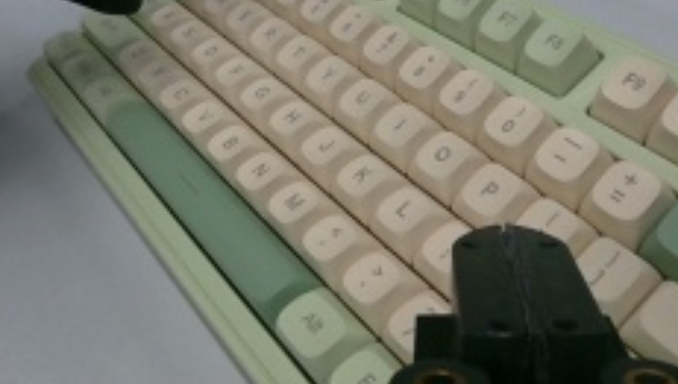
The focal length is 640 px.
Q: Report the depth value at the point at (585, 382). Measure in millimetres. Leave out the unit.
A: 67
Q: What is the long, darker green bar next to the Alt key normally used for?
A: It is normally pressed to put a space between words.
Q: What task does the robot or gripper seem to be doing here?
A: Reaching in to press keyboard keys
Q: Which of the point at (189, 186) and the point at (107, 139) is at the front, depth-wise?
A: point at (189, 186)
Q: what depth is the keyboard @ (195, 200) at
Measure in millimetres. Leave out the unit.
A: 201
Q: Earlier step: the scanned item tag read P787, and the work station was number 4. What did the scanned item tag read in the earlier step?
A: P787
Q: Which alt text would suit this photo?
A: A black gripper hovers over a cream and green keyboard on a pale surface.
Q: How far is the point at (1, 332) from me, looking through this camera? Measure in millimetres. Leave out the unit.
A: 238
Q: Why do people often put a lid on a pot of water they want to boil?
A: The lid keeps heat in, so the water boils faster.
